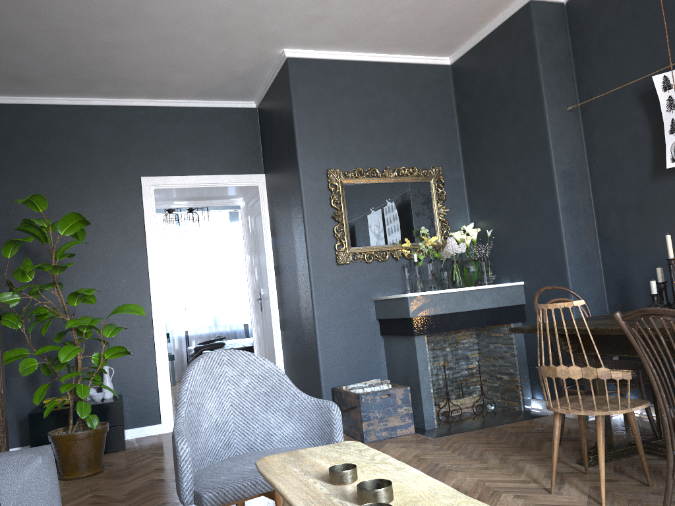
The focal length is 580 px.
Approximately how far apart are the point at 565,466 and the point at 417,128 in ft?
9.89

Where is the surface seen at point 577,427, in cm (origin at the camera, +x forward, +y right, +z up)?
(375, 154, -106)

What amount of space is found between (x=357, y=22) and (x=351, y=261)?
5.92 feet

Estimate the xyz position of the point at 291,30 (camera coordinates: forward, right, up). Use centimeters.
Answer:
(434, -34, 172)

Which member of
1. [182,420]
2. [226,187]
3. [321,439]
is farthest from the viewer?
[226,187]

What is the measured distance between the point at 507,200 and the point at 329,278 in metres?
1.52

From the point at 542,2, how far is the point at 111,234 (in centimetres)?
393

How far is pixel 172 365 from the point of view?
896 cm

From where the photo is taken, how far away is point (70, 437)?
12.3ft

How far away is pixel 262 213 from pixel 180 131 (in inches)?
42.1

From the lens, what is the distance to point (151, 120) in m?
5.37

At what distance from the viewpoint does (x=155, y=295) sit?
17.0 feet

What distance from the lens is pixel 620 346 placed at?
2.74 m

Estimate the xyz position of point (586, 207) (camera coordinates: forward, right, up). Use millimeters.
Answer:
(4123, 1760, 389)

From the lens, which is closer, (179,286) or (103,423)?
(103,423)

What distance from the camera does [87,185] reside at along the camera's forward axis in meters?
5.12

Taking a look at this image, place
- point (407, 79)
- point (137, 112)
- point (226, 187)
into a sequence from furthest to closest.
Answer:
point (226, 187)
point (137, 112)
point (407, 79)

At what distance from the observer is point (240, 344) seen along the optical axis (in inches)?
292

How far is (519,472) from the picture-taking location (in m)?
2.96

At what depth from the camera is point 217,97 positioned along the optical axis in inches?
216

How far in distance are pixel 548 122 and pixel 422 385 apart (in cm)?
205

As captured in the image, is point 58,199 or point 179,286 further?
point 179,286

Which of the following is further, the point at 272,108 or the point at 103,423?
the point at 272,108
